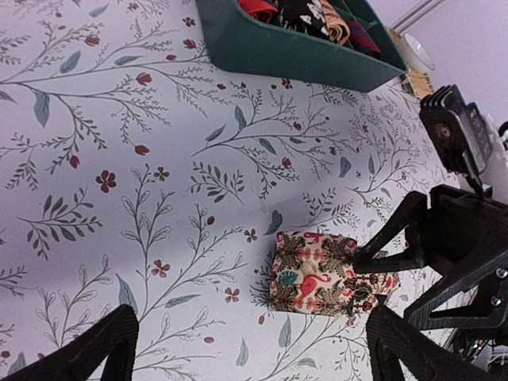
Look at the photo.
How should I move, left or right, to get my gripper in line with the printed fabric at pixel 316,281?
To grasp the printed fabric at pixel 316,281, the jaws have to slide right.
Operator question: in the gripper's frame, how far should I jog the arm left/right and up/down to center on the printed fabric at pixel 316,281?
The in-plane displacement from the gripper axis to the printed fabric at pixel 316,281 amounts to 1.9 inches to the right and 2.3 inches down.
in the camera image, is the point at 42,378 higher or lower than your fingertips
The point at 42,378 is lower in the camera image.
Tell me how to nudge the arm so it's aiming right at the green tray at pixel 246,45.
In the wrist camera view, aligning the jaws with the green tray takes a move of 0.2 inches to the left and 4.2 inches up.
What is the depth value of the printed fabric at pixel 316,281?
In camera coordinates, the printed fabric at pixel 316,281 has a depth of 7.5 inches.
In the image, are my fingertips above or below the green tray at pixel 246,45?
In the image, the fingertips are below the green tray at pixel 246,45.
